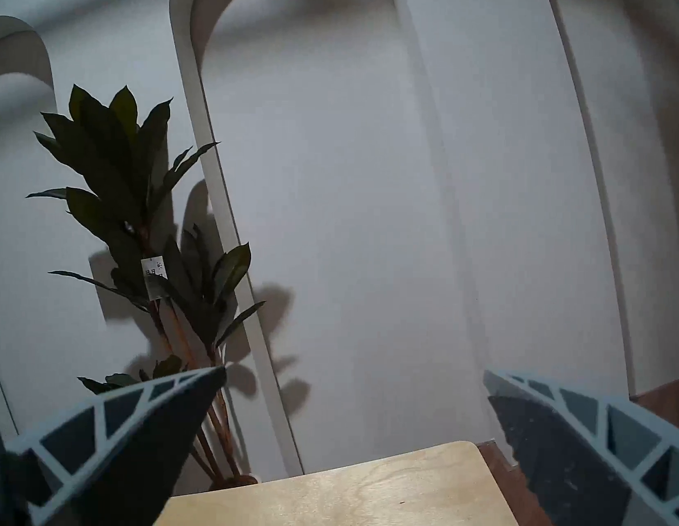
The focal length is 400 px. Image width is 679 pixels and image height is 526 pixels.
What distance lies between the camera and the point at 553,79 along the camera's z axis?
4.102 ft

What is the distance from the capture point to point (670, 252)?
4.794 feet

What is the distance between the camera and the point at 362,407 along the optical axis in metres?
1.57

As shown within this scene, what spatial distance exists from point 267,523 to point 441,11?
1.47 meters

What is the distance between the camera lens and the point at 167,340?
4.115 feet

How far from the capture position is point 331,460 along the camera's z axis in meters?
1.60

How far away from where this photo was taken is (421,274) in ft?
4.96

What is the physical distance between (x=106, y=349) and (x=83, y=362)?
0.13m

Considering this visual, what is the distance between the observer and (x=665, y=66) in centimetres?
140.3

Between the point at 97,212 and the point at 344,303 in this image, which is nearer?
the point at 97,212

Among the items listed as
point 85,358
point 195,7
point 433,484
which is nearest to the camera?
point 433,484

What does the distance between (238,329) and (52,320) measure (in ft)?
2.88

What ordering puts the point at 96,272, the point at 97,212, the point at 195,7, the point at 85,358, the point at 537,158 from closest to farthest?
the point at 97,212 → the point at 537,158 → the point at 96,272 → the point at 195,7 → the point at 85,358

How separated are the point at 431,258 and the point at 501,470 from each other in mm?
819

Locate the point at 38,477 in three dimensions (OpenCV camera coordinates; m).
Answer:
(-0.055, 0.039, 0.064)

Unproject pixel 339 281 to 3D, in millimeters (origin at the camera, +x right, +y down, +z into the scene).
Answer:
(-1, 71, 1533)

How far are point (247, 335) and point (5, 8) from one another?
5.343 feet

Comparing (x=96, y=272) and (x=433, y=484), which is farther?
(x=96, y=272)

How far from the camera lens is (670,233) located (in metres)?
1.46

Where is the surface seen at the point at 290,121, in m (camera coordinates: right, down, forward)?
(-0.187, -0.531, 1.488)

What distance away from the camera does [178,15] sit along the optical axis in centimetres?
135.6

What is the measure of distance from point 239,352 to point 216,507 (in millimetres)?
1036
